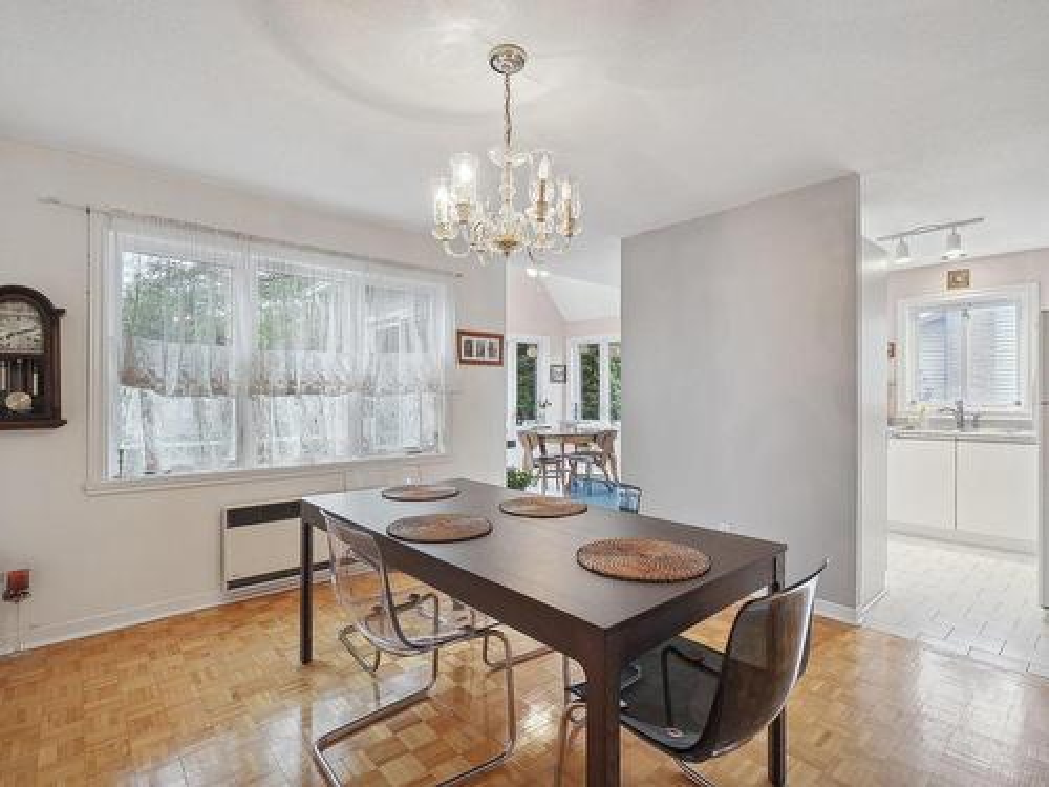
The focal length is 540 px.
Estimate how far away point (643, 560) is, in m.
1.522
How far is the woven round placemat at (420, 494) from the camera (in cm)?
252.1
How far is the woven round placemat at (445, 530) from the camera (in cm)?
187.4
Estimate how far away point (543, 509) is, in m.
2.211
